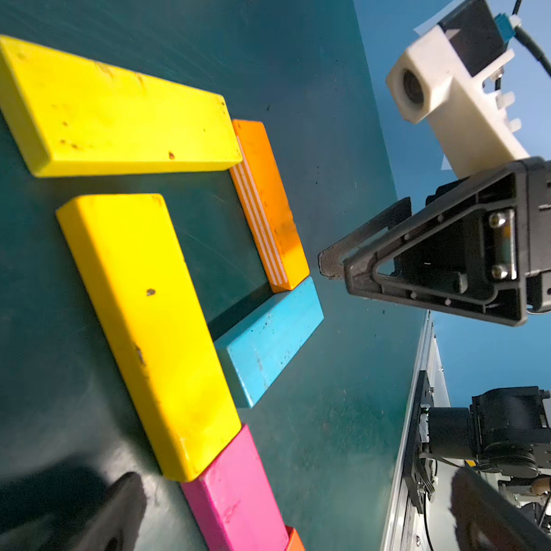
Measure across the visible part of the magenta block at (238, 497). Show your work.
Actual size ≈ 3.2 cm
Edge pixels: (193, 514), (269, 486)
Size in pixels = √((269 - 193)² + (514 - 486)²) = 81 px
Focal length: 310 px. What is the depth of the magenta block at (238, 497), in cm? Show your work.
Depth = focal length × actual size / size in pixels = 310 × 3.2 / 81 = 12.2 cm
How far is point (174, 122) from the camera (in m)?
0.115
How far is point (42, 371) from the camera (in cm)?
8.3
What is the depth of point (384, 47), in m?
0.477
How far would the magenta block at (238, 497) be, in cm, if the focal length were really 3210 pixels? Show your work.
Depth = focal length × actual size / size in pixels = 3210 × 3.2 / 81 = 126.8 cm
